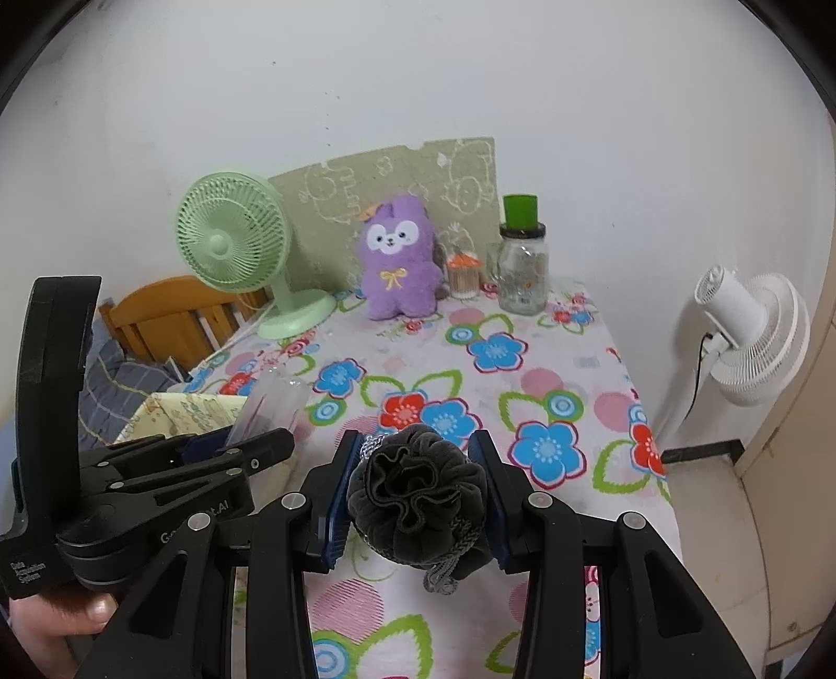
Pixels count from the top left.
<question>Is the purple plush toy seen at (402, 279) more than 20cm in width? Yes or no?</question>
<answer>No</answer>
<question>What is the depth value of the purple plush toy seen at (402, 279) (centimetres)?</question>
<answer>50.8cm</answer>
